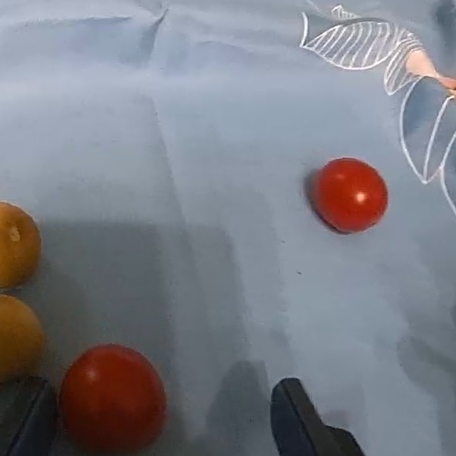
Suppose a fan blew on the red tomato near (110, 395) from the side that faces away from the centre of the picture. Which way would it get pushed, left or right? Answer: right
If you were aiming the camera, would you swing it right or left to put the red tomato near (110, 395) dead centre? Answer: left
